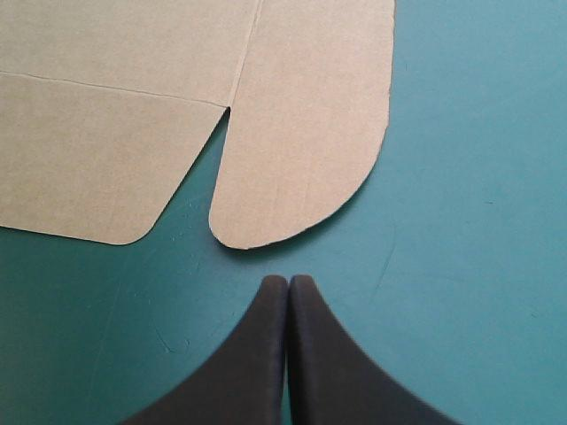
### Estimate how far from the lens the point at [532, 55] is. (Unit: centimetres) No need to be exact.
The point at [532, 55] sits about 28 cm away.

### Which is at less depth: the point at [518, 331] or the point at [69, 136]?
The point at [518, 331] is closer to the camera.

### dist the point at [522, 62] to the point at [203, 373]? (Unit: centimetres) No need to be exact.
I get 29 cm.

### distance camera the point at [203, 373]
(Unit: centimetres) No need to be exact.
Maybe 7 cm.

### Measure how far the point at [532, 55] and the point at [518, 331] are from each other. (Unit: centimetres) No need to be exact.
It comes to 18 cm.

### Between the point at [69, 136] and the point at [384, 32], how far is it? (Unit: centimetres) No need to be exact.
Close to 21 cm.

